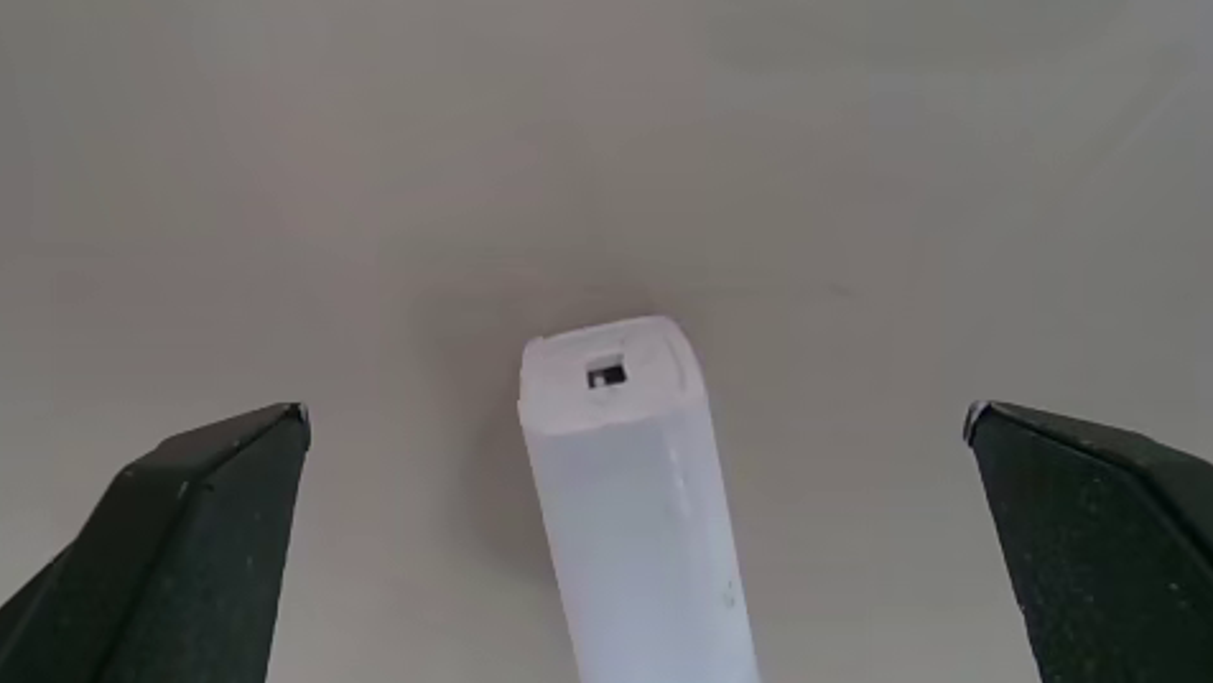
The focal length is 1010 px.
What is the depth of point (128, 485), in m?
0.075
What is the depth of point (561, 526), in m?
0.129
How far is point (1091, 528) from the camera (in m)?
0.081
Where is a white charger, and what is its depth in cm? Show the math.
Pixel: (612, 396)
Opposite edges: (554, 567), (730, 527)
Span in pixels = sqrt((730 - 554)^2 + (567 - 527)^2) = 180 px
Actual span ≈ 2.3 cm
Distance = focal length * actual span / span in pixels = 1010 * 2.3 / 180 = 12.9 cm
